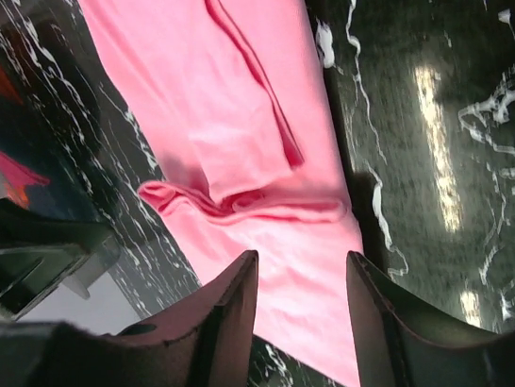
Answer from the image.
How much left-right adjustment before the fingers are lined up with the pink cloth @ (210, 59) in inches? Positive means right.

-2.2

Would the gripper still be short of the pink cloth @ (210, 59) after advancing 10 inches in the direction it points?

Nope.

